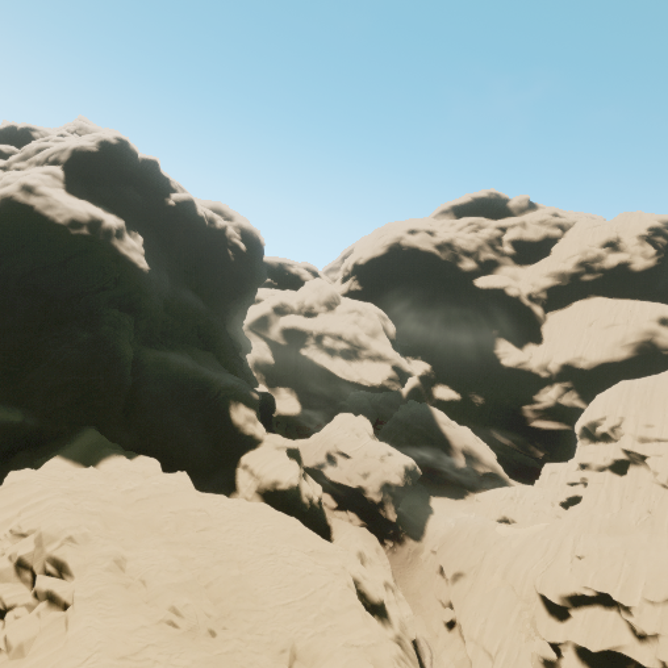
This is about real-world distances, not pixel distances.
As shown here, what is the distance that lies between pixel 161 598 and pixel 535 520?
1873 inches

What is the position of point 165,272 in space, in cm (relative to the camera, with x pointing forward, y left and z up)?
(4890, 2036, 739)

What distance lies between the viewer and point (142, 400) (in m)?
38.7

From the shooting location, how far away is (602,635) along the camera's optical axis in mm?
34227

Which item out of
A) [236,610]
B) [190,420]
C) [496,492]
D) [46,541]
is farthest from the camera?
[496,492]

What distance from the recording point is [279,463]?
40986mm

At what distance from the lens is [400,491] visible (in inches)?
2312

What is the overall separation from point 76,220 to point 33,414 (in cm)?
1763

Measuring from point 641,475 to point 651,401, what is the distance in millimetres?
8775

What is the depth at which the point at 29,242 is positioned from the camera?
3417cm

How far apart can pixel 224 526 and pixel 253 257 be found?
141ft

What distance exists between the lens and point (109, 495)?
83.2 ft

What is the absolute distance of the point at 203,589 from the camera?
2225 centimetres

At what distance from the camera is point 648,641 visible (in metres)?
32.5

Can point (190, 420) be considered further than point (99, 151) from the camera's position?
No

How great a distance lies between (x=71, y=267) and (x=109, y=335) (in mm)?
6813

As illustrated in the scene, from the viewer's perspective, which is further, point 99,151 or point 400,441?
point 400,441

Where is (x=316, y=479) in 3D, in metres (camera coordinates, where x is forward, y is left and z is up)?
(59.02, 2.62, -19.59)

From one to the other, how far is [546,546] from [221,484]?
3322 cm

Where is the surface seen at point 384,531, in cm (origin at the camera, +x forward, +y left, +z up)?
(5338, -590, -2369)

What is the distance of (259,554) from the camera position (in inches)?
1106

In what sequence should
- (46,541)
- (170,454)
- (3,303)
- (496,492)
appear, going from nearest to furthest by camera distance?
(46,541)
(3,303)
(170,454)
(496,492)

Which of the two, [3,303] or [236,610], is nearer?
[236,610]
